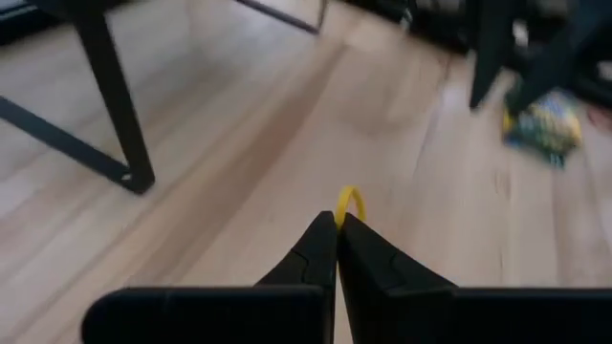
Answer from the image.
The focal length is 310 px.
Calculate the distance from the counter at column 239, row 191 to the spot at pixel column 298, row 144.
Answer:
Around 7.3 centimetres, point to point.
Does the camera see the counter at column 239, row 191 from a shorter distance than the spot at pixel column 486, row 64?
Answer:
No.
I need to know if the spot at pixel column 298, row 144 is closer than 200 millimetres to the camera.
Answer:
No.
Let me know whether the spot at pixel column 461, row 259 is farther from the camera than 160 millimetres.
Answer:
Yes.
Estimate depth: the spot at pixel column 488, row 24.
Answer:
About 17.3 centimetres from the camera.
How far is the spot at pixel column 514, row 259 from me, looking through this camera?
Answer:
It's about 24.6 centimetres away.
